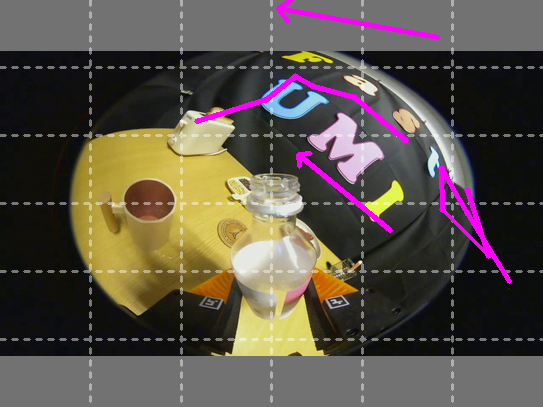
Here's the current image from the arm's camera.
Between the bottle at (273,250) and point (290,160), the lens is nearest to the bottle at (273,250).
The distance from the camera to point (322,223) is 771 millimetres.
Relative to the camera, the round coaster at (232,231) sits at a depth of 309 millimetres.
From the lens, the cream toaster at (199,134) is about 325 millimetres away.
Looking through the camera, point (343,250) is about 823 millimetres away.
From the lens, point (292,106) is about 513 millimetres away.
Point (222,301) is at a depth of 66 millimetres.
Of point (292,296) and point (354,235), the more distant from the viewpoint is point (354,235).
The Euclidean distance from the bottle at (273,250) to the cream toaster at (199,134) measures 452 millimetres.
